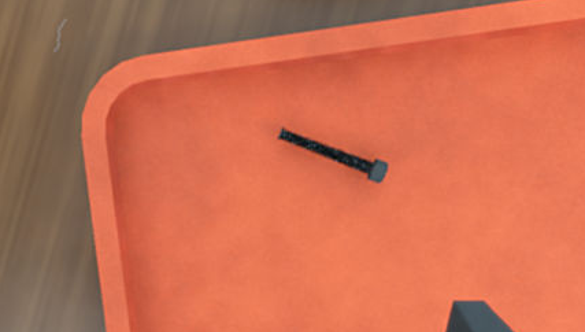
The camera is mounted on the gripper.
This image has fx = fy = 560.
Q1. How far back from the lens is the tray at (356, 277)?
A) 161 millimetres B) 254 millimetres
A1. A

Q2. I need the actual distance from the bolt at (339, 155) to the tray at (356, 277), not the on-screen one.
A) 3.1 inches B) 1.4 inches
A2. B

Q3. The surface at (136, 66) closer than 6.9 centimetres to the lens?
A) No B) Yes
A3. A

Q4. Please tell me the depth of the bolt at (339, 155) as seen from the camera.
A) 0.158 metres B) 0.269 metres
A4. A

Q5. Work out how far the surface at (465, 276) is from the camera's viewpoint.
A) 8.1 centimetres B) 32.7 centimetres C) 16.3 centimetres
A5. C

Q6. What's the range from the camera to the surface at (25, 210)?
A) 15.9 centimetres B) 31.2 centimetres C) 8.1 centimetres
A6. A

